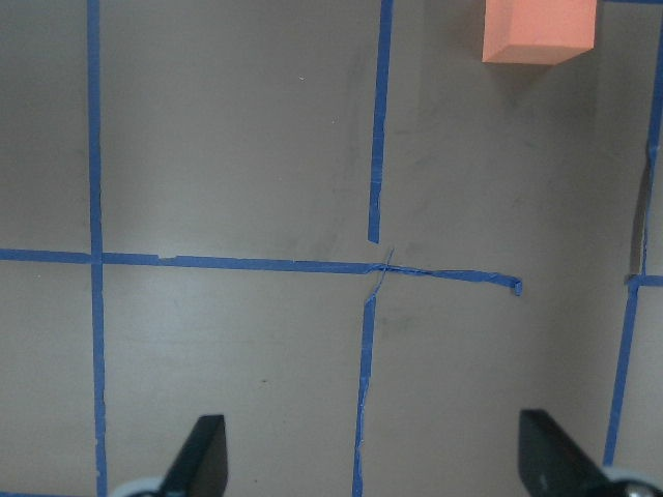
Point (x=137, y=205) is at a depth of 17 inches.
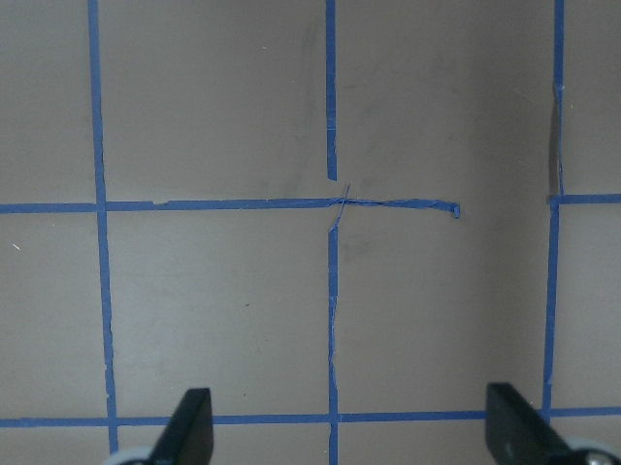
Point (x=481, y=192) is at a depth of 19 inches.
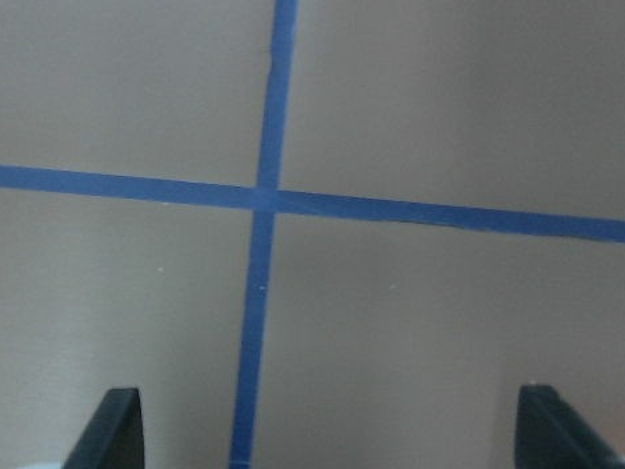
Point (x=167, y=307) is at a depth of 10 inches.
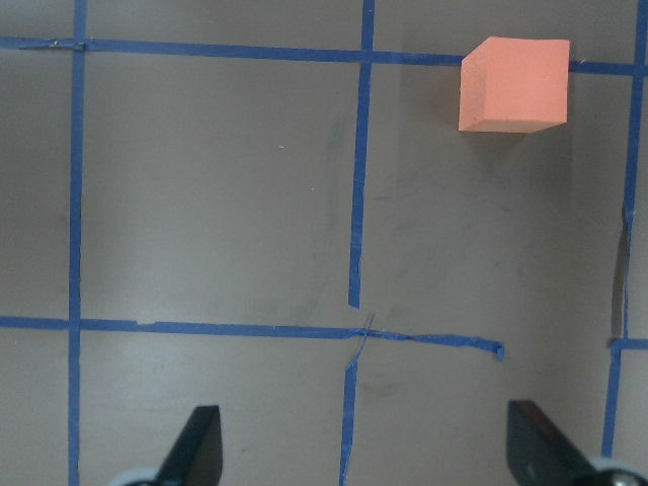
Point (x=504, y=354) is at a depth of 17 inches.
